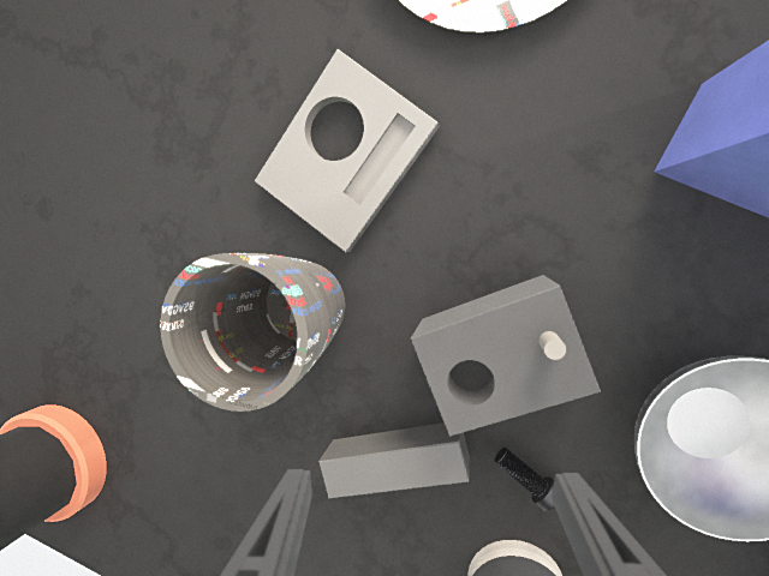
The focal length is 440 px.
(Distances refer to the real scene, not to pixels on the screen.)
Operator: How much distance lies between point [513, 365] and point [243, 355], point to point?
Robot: 154 mm
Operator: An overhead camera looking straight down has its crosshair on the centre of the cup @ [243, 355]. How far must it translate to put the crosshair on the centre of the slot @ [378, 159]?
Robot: 107 mm
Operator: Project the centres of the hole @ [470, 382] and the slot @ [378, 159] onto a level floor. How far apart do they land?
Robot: 135 mm
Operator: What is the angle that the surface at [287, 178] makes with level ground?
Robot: 0 degrees
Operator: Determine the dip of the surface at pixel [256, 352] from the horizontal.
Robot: 83 degrees
